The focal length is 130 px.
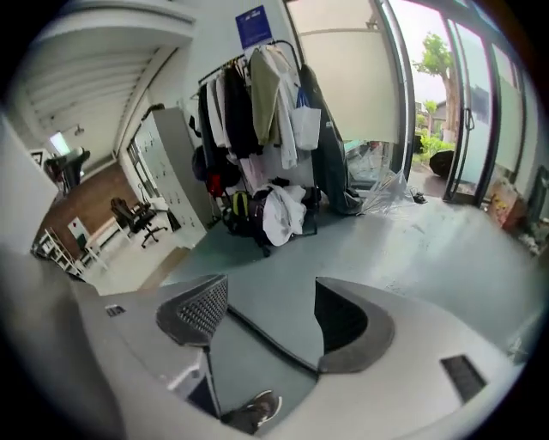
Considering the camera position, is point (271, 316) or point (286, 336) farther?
point (271, 316)

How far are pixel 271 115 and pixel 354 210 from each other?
1100mm

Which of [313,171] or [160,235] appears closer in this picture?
[313,171]

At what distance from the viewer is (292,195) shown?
1097 mm

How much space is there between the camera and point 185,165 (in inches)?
60.76

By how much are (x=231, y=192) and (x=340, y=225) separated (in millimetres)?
1350

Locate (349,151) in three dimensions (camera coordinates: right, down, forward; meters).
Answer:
(1.037, -0.854, 1.445)

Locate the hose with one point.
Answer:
[268,339]

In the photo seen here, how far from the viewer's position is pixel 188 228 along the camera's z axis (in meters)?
2.202

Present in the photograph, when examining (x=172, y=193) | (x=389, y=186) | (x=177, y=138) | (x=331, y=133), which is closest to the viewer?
(x=331, y=133)

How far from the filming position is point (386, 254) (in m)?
0.746

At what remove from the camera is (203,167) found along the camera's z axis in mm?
1263

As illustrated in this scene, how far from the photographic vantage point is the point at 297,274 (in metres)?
0.838

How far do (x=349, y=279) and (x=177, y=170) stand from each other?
84.58 inches

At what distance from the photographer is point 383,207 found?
112.1 centimetres

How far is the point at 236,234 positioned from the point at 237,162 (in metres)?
0.806

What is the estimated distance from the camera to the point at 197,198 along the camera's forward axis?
1.774 m

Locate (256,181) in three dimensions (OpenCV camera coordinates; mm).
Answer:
(-135, -326, 1178)
